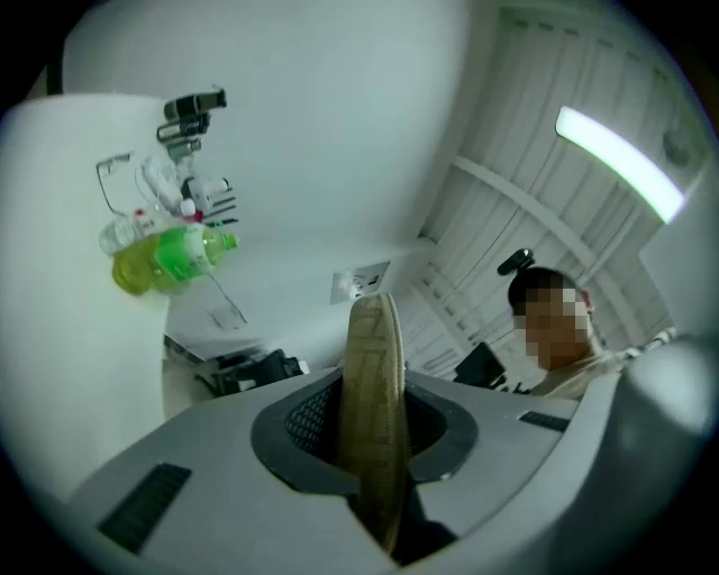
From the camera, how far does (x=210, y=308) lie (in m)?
0.98

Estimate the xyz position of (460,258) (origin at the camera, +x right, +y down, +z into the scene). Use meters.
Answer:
(1.120, -0.310, 1.711)

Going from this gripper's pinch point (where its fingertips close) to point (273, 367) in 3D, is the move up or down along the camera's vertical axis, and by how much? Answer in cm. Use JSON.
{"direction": "down", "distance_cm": 73.3}

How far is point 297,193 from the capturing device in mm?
918

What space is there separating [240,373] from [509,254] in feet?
8.95

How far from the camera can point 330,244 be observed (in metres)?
1.35

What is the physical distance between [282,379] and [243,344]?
51.0 centimetres

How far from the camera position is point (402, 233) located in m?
1.71

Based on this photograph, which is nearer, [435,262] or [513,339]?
[513,339]

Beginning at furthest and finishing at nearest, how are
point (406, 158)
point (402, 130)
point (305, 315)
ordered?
point (305, 315) → point (406, 158) → point (402, 130)

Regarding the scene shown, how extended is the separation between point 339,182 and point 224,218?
737mm

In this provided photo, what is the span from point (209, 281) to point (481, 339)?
257.8 cm

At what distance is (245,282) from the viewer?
1.02 meters

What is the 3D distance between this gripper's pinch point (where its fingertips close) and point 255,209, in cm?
108.4

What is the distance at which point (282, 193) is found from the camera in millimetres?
874

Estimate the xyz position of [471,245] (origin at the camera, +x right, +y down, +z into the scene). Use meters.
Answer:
(1.159, -0.428, 1.544)

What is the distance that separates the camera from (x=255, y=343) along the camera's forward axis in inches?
59.45

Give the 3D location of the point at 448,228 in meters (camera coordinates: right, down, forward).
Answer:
(1.006, -0.654, 1.721)

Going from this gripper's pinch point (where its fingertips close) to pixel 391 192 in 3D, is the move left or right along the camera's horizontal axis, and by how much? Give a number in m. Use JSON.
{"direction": "right", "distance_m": 0.253}

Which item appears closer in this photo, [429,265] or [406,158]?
[406,158]

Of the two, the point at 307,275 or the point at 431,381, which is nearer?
the point at 431,381

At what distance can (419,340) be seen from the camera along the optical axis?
8.653ft

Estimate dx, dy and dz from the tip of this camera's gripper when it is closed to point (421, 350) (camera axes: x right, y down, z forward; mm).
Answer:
(1033, 1015, 2514)

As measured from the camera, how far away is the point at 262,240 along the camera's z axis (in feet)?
3.31

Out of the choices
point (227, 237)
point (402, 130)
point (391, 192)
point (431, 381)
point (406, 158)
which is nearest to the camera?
point (431, 381)

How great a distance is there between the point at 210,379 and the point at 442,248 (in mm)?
2876

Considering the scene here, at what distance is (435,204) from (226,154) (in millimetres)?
1977
